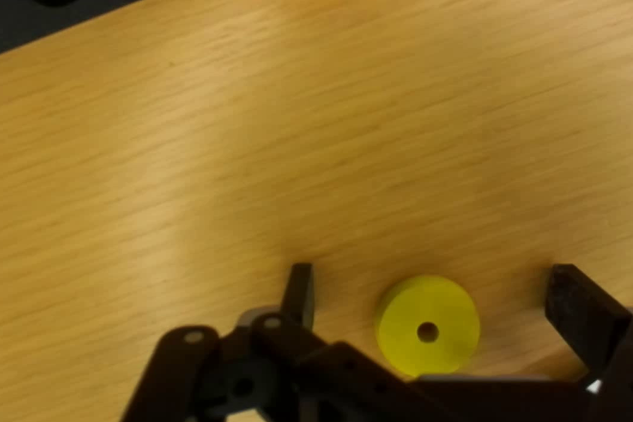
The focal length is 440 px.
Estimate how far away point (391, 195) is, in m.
0.16
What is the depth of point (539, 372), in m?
0.17
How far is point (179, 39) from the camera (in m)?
0.15
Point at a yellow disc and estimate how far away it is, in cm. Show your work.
Position in the image: (429, 312)
Opposite edges: (375, 331), (479, 319)
Span in pixels = sqrt((479 - 375)^2 + (331 - 319)^2) = 105 px
True span: about 3.6 cm
Depth = focal length * true span / span in pixels = 440 * 3.6 / 105 = 15.1 cm
